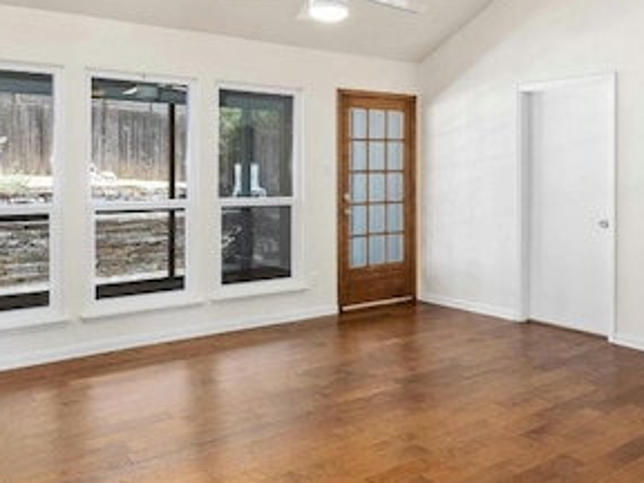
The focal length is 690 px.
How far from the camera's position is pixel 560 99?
5.74 m

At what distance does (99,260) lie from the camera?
18.6ft

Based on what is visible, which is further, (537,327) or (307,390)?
(537,327)

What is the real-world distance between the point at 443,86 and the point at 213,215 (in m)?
2.64

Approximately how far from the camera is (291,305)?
6.20m

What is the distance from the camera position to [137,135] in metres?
5.49

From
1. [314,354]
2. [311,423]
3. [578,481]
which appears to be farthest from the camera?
[314,354]

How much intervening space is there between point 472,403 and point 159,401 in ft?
5.92

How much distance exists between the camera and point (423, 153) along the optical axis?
695 centimetres

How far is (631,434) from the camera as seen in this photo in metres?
3.46

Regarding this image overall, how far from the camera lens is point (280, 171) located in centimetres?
623

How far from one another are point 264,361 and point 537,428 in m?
2.01

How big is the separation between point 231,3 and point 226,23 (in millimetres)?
259

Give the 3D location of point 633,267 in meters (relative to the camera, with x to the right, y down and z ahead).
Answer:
(2.34, 0.19, 5.11)

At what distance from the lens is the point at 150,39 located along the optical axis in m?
5.21

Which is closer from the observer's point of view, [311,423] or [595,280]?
[311,423]

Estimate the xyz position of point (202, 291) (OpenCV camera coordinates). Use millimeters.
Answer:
(-969, 401, 5609)

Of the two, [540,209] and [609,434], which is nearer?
[609,434]

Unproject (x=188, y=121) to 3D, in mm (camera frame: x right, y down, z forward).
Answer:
(-1071, -970, 5527)

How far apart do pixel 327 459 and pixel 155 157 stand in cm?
322

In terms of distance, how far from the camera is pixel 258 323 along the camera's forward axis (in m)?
5.95

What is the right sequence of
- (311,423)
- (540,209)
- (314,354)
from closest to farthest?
(311,423) < (314,354) < (540,209)

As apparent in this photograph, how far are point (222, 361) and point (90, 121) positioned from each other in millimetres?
1969
